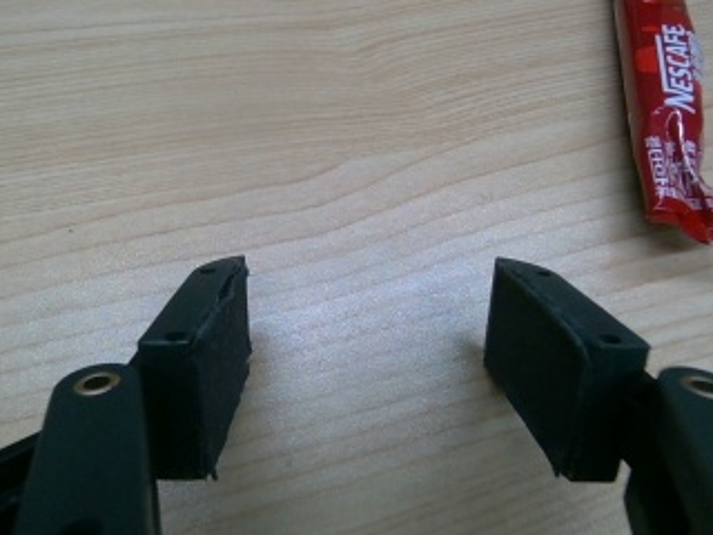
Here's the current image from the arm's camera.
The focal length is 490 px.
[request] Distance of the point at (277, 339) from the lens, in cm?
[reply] 11.1
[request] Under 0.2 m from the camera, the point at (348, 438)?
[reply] yes
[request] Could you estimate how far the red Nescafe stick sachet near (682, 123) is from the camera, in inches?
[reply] 5.1
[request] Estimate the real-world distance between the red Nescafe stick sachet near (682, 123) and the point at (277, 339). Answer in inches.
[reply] 4.6
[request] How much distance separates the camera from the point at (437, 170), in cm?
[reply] 13.9
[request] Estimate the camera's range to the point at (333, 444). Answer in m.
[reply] 0.100
